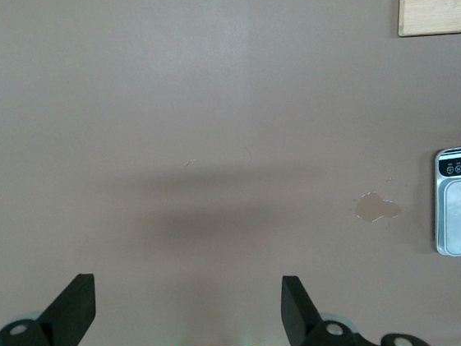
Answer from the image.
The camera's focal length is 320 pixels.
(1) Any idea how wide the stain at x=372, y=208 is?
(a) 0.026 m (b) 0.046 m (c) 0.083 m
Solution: b
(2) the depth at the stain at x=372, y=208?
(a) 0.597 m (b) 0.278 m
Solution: a
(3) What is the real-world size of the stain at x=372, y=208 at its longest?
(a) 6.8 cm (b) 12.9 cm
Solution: a
